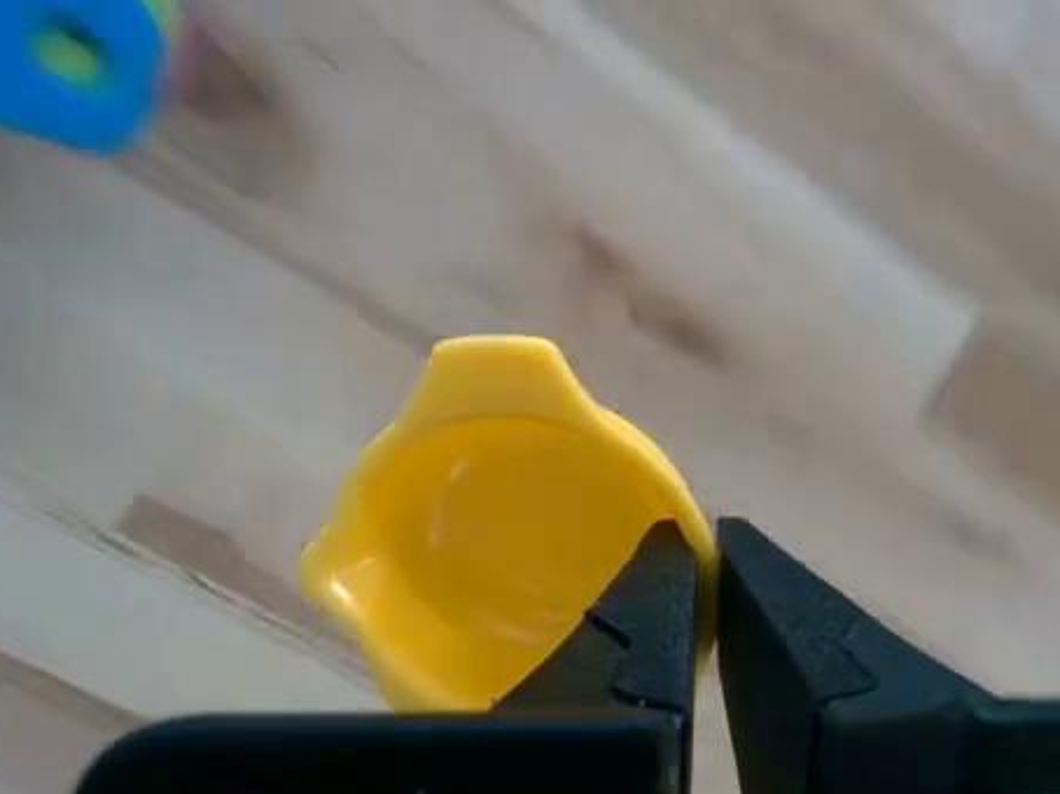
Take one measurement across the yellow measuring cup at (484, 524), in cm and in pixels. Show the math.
True span ≈ 5.0 cm
Opposite edges: (349, 629), (620, 419)
Span in the image = sqrt((620 - 349)^2 + (629 - 419)^2) = 343 px
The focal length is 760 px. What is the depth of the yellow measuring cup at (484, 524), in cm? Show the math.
Distance = focal length * true span / span in the image = 760 * 5.0 / 343 = 11.1 cm
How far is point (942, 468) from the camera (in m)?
0.223
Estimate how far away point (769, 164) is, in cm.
20.1
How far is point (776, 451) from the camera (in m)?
0.216
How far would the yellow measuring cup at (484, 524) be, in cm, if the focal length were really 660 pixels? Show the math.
Distance = focal length * true span / span in the image = 660 * 5.0 / 343 = 9.6 cm
